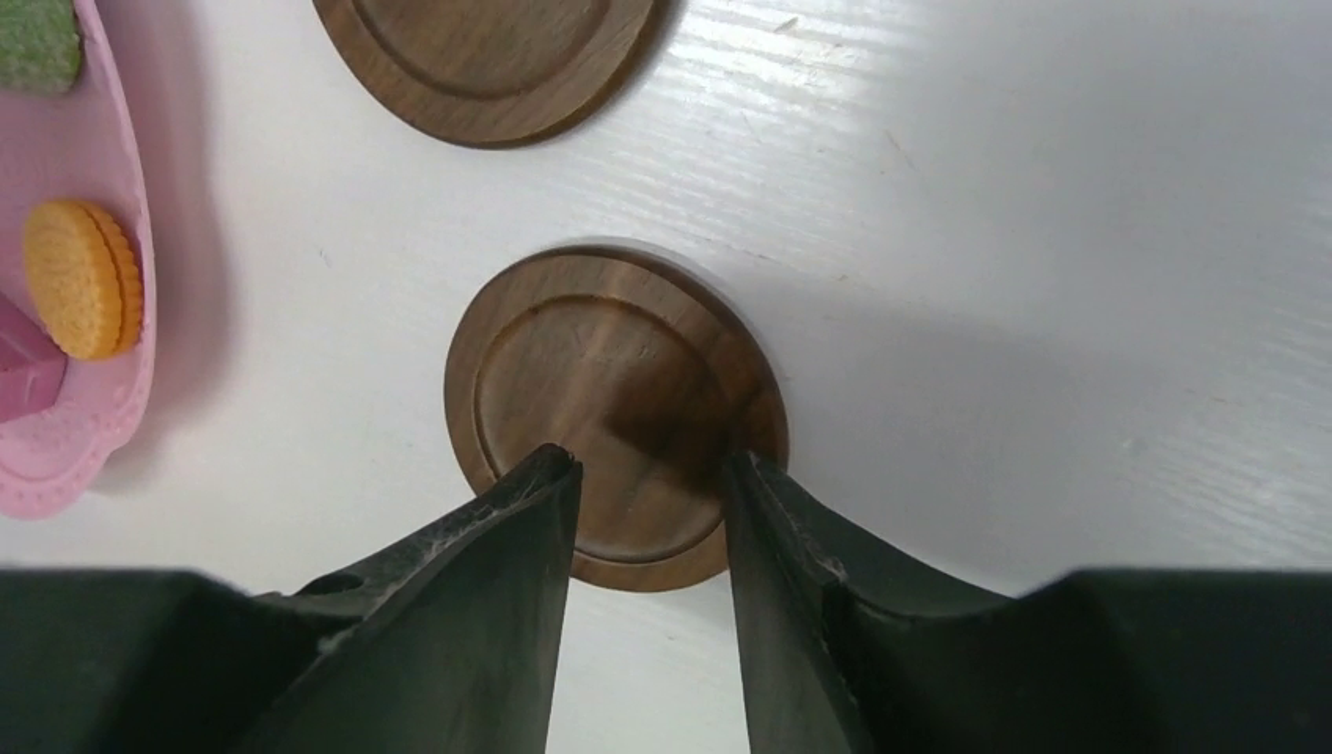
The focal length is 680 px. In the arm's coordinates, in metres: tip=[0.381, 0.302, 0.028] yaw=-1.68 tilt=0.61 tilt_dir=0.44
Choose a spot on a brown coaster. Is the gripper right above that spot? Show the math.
Brown coaster: pixel (613, 369)
Where the gripper would land: (665, 436)
Gap right in the picture ~ -0.014 m
Gap up in the picture ~ 0.014 m
Picture right, in the arm's axes = (cos(yaw), sin(yaw)) = (cos(-1.68), sin(-1.68)) = (-0.109, -0.994)
Picture up, in the arm's axes = (-sin(yaw), cos(yaw)) = (0.994, -0.109)
Move = gap right * picture right + gap up * picture up = -0.014 * (-0.109, -0.994) + 0.014 * (0.994, -0.109) = (0.015, 0.012) m
Target = tip + move = (0.381, 0.302) + (0.015, 0.012) = (0.396, 0.314) m
Distance to move = sqrt(0.015**2 + 0.012**2) = 0.019 m
Lined up (within 0.02 m)? 0.019 < 0.02, so yes
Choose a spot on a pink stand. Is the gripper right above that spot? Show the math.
Pink stand: pixel (85, 157)
Where the gripper would land: (665, 436)
Gap right in the picture ~ -0.178 m
Gap up in the picture ~ 0.057 m
Picture right, in the arm's axes = (cos(yaw), sin(yaw)) = (cos(-1.68), sin(-1.68)) = (-0.109, -0.994)
Picture up, in the arm's axes = (-sin(yaw), cos(yaw)) = (0.994, -0.109)
Move = gap right * picture right + gap up * picture up = -0.178 * (-0.109, -0.994) + 0.057 * (0.994, -0.109) = (0.076, 0.171) m
Target = tip + move = (0.381, 0.302) + (0.076, 0.171) = (0.457, 0.473) m
Distance to move = sqrt(0.076**2 + 0.171**2) = 0.187 m
Lined up (within 0.02 m)? 0.187 >= 0.02, so no
